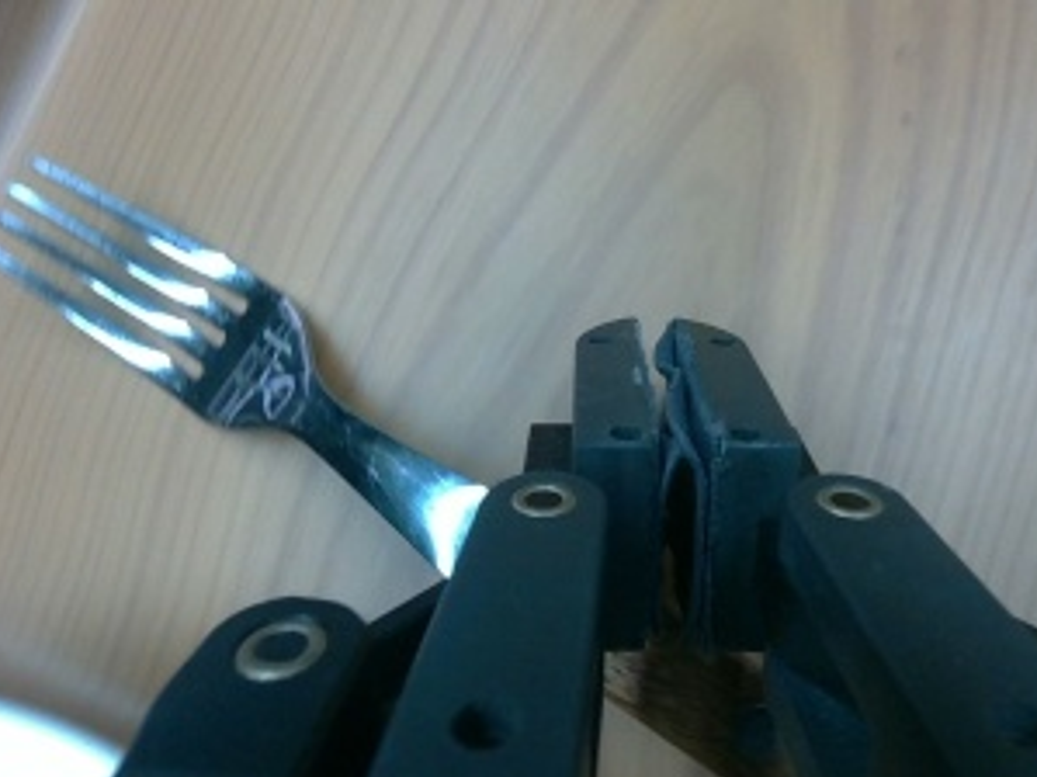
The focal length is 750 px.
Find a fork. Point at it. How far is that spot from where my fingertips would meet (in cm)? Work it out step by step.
Where the fingertips would meet: at (671, 459), depth ≈ 11.2 cm
Fork: at (171, 303), depth ≈ 12.8 cm
Ahead = object depth - fingertip depth = 12.8 - 11.2 = 1.6 cm
Right of the fingertips ≈ -8.4 cm
Down from the fingertips ≈ -2.6 cm
Straight-line distance = √(ahead² + right² + down²) = √(1.6² + (-8.4)² + (-2.6)²) = 8.9 cm
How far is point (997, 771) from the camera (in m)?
0.05
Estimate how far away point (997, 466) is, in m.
0.10
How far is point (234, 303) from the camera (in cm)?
12.6
